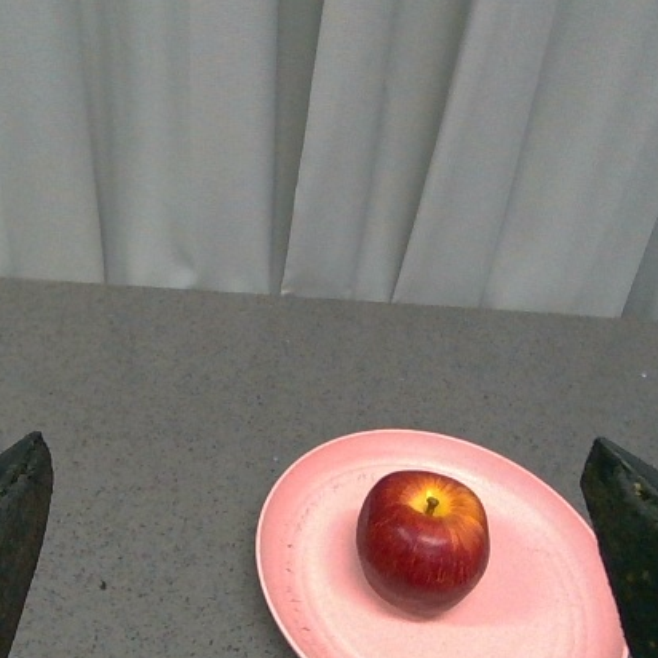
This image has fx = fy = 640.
The true width of the apple is 8 cm.
In camera coordinates, the apple has a depth of 36 cm.
